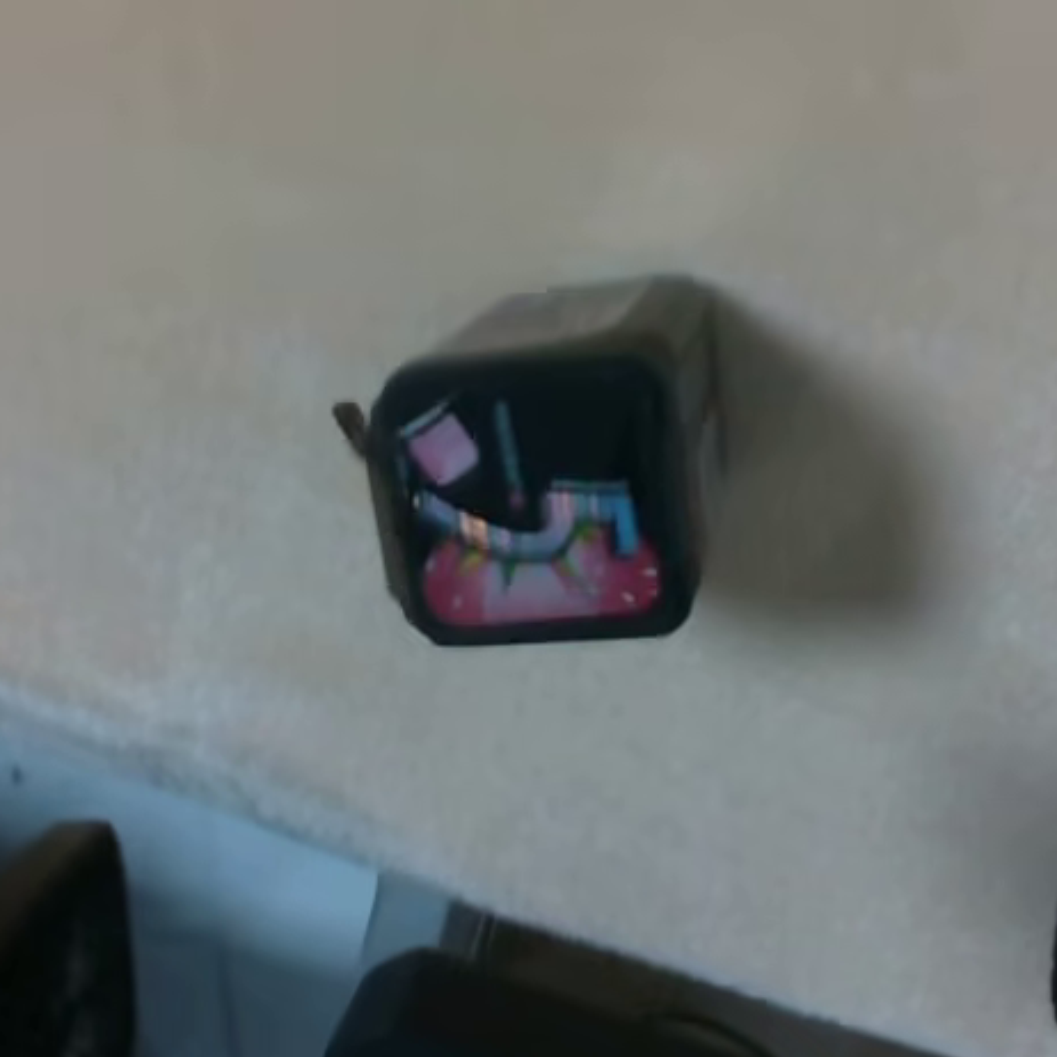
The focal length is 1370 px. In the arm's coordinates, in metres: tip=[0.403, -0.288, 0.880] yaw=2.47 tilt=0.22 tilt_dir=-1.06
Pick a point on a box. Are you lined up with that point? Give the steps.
Box: at (543, 490)
Where the gripper would land: (682, 616)
Gap right in the image ≈ -0.020 m
Gap up in the image ≈ 0.017 m
Image right, in the arm's axes = (cos(yaw), sin(yaw)) = (cos(2.47), sin(2.47)) = (-0.783, 0.622)
Image up, in the arm's axes = (-sin(yaw), cos(yaw)) = (-0.622, -0.783)
Move = gap right · image right + gap up · image up = -0.020 · (-0.783, 0.622) + 0.017 · (-0.622, -0.783) = (0.005, -0.026) m
New position = tip + move = (0.403, -0.288) + (0.005, -0.026) = (0.408, -0.314) m
Distance to move = √(0.005² + (-0.026)²) = 0.026 m
Lined up (within 0.02 m)? 0.026 ≥ 0.02, so no
